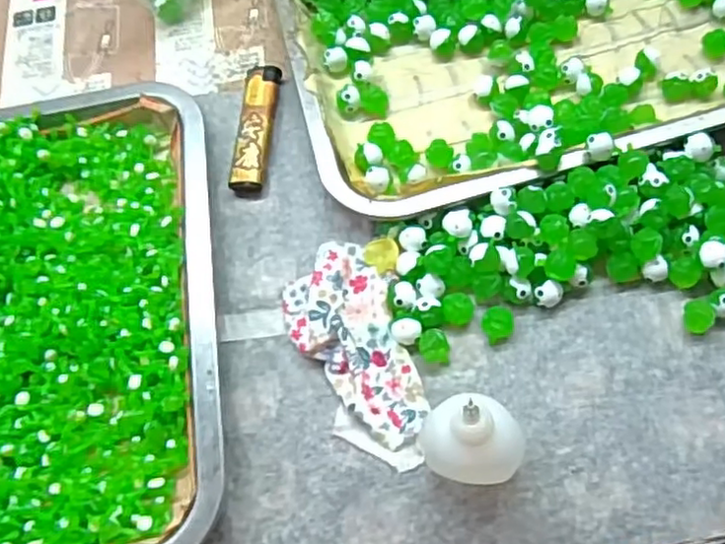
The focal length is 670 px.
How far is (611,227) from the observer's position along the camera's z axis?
1.047 ft

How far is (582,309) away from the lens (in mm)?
335

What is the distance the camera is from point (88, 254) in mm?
371

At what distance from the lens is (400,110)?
1.283 ft

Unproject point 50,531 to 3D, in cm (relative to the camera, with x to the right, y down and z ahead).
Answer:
(-13.3, 11.1, 32.1)

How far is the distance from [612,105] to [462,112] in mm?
86

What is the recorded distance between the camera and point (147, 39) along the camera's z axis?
0.439 m

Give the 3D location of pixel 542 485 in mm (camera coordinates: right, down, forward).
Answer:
(83, 98, 309)

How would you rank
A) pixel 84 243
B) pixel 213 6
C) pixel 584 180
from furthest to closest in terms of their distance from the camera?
1. pixel 213 6
2. pixel 84 243
3. pixel 584 180

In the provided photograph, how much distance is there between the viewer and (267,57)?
1.394 ft

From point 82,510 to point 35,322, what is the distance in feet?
0.310

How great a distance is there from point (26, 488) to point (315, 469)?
0.421ft

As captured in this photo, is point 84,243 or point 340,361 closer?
point 340,361

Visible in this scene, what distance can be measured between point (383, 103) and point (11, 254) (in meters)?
0.212

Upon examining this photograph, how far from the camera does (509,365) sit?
0.332 metres

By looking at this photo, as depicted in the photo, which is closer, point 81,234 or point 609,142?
point 609,142

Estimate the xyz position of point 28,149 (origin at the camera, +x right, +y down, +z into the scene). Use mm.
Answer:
(-182, -69, 395)

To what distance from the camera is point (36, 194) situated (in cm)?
39.2

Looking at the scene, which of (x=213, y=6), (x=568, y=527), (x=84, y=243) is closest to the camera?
(x=568, y=527)

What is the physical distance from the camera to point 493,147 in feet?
1.195

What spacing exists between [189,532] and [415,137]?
0.745 feet

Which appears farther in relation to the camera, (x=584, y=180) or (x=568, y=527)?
(x=584, y=180)

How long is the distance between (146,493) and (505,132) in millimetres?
252
